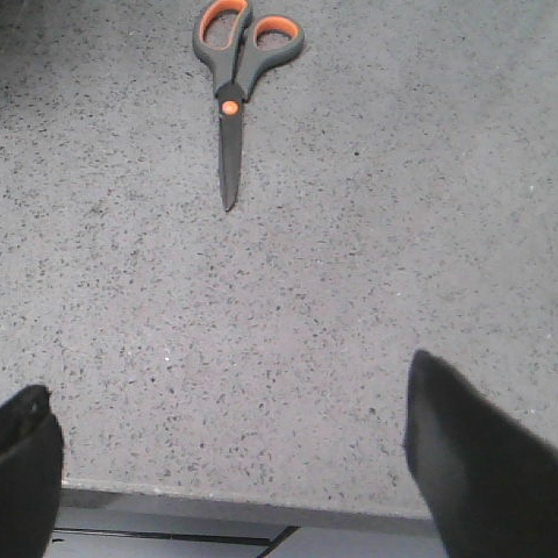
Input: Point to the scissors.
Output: column 235, row 81
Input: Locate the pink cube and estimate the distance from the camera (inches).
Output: This image doesn't seem to have a pink cube in it.
